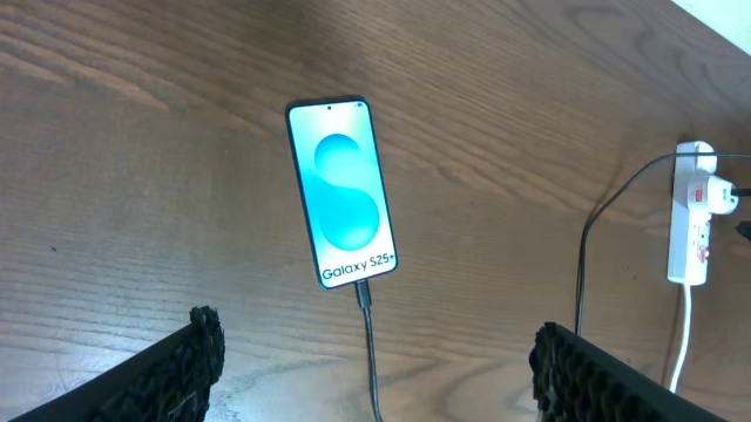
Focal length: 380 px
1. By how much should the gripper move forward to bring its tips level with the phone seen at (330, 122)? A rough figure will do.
10 inches.
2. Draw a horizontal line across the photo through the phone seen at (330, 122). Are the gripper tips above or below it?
Below.
